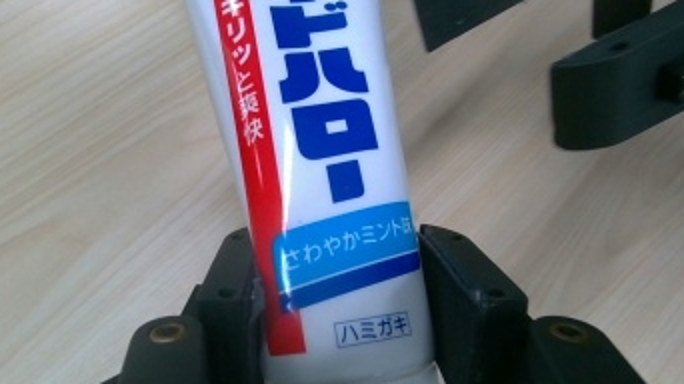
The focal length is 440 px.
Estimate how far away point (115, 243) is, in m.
0.191
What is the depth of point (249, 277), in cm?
8.0
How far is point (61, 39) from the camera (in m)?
0.216
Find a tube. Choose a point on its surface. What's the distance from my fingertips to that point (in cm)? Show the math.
Where the fingertips would meet: at (339, 261), depth ~ 11.4 cm
Tube: at (291, 45), depth ~ 7.8 cm
Forward = object depth - fingertip depth = 7.8 - 11.4 = -3.6 cm
Right of the fingertips ~ -1.2 cm
Down from the fingertips ~ -4.1 cm
Straight-line distance = sqrt(forward**2 + right**2 + down**2) = sqrt((-3.6)**2 + (-1.2)**2 + (-4.1)**2) = 5.6 cm
